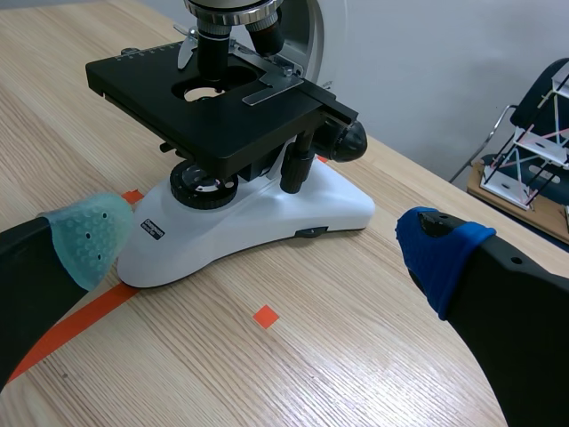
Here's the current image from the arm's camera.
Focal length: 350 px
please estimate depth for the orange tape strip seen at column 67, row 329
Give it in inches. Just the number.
11.5
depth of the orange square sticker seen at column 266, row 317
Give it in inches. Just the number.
13.3
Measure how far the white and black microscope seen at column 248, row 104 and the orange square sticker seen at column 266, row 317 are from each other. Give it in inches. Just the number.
7.9
